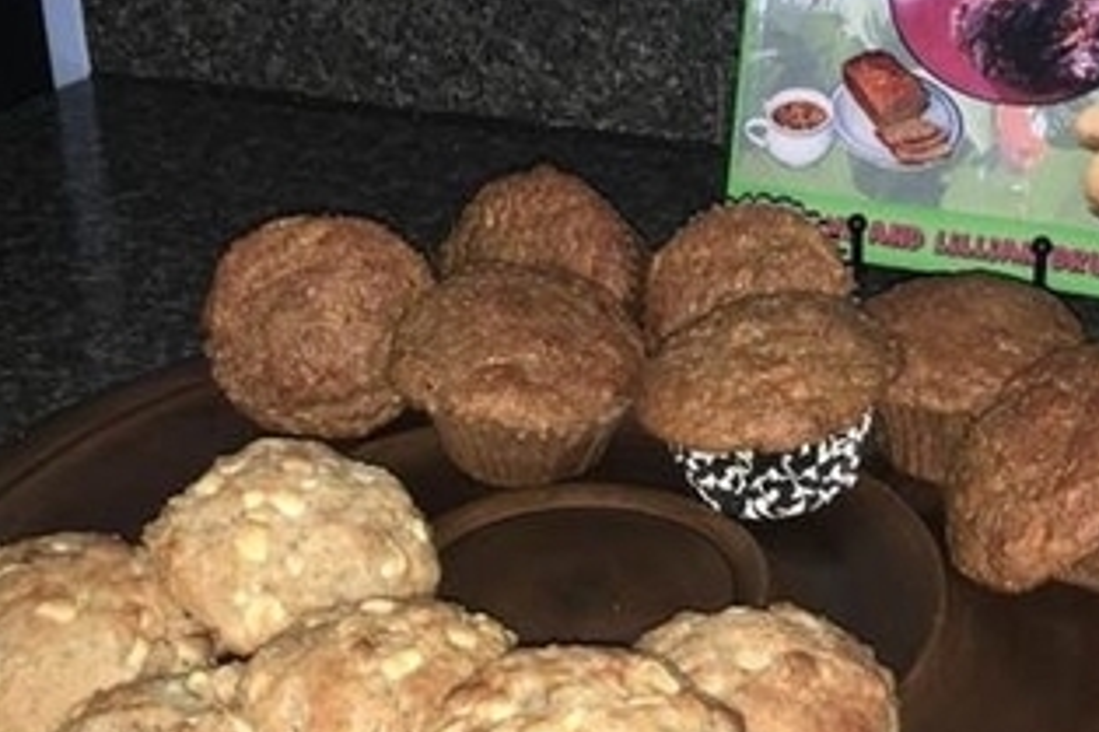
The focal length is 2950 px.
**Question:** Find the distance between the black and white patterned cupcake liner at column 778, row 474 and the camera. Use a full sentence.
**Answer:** The black and white patterned cupcake liner at column 778, row 474 lies at roughly 35.3 in from the camera.

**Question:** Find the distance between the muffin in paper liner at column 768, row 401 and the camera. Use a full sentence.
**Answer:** The muffin in paper liner at column 768, row 401 lies at roughly 35.0 in from the camera.

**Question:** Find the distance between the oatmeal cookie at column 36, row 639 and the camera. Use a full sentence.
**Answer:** The oatmeal cookie at column 36, row 639 lies at roughly 32.2 in from the camera.

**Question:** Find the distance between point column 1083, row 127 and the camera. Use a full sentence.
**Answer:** Point column 1083, row 127 lies at roughly 40.8 in from the camera.

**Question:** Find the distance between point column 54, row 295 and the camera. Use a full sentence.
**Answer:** Point column 54, row 295 lies at roughly 42.1 in from the camera.

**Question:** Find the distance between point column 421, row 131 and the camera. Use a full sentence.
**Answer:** Point column 421, row 131 lies at roughly 47.4 in from the camera.

